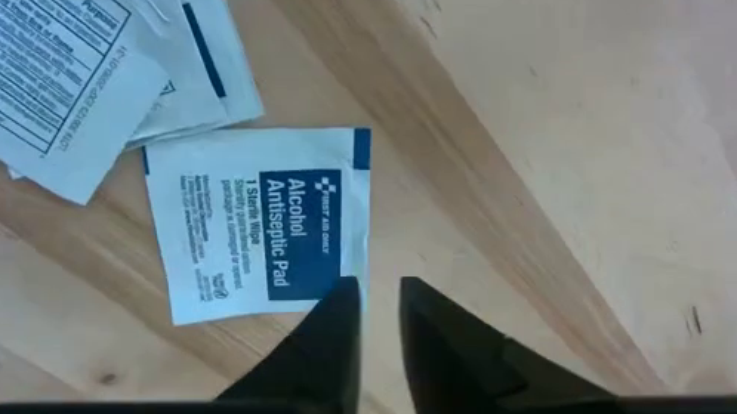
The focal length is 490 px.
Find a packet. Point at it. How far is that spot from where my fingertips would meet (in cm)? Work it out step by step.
Where the fingertips would meet: at (388, 305), depth ≈ 10.9 cm
Packet: at (259, 191), depth ≈ 11.3 cm
Forward = object depth − fingertip depth = 11.3 − 10.9 = 0.4 cm
Right of the fingertips ≈ -3.0 cm
Down from the fingertips ≈ -2.6 cm
Straight-line distance = √(forward² + right² + down²) = √(0.4² + (-3.0)² + (-2.6)²) = 4.0 cm
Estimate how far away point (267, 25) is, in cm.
9.8
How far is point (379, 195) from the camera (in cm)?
11.7
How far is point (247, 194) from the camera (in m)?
0.113
